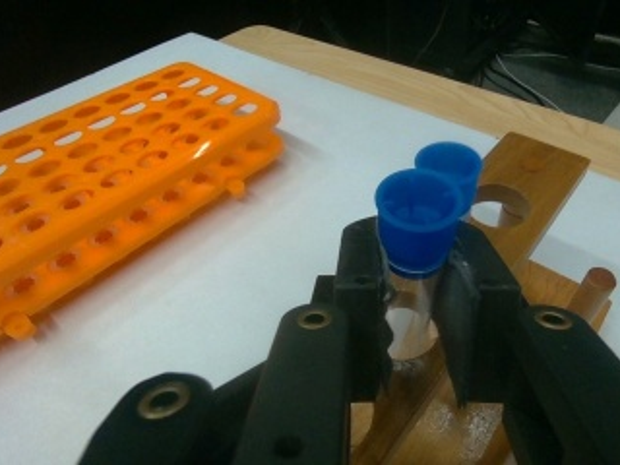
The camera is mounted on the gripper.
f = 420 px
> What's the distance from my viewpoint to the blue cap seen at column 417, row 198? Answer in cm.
7.8
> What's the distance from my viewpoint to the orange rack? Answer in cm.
23.0
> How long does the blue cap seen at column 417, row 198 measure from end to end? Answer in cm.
2.0
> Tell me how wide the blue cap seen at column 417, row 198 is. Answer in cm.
1.3
